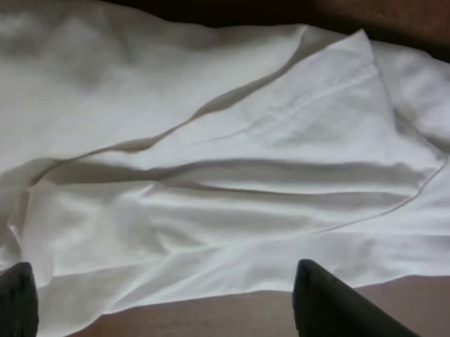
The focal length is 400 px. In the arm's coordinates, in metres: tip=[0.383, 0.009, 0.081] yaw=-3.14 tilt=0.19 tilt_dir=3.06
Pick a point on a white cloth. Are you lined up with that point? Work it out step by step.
White cloth: at (165, 156)
Spot straight below the gripper: (131, 140)
Error right in the picture ~ 0.014 m
Error up in the picture ~ -0.009 m
Picture right, in the arm's axes = (cos(yaw), sin(yaw)) = (cos(-3.14), sin(-3.14)) = (-1.000, -0.002)
Picture up, in the arm's axes = (-sin(yaw), cos(yaw)) = (0.002, -1.000)
Move = error right * picture right + error up * picture up = 0.014 * (-1.000, -0.002) + (-0.009) * (0.002, -1.000) = (-0.014, 0.009) m
New position = tip + move = (0.383, 0.009) + (-0.014, 0.009) = (0.369, 0.018) m
Length of the move = sqrt((-0.014)**2 + 0.009**2) = 0.017 m
Lined up (within 0.02 m)? 0.017 < 0.02, so yes
